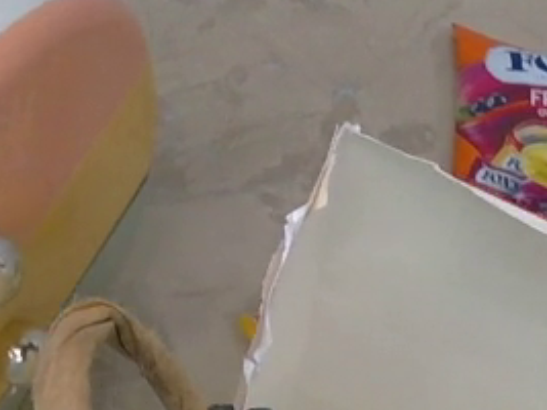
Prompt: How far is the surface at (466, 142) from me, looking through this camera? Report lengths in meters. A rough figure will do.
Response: 0.49

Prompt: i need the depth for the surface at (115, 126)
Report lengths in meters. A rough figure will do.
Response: 0.29

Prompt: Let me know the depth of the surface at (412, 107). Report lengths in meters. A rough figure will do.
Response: 0.52

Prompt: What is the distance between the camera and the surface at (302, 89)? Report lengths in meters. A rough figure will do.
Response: 0.51

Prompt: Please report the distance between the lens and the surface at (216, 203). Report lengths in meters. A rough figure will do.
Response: 0.47

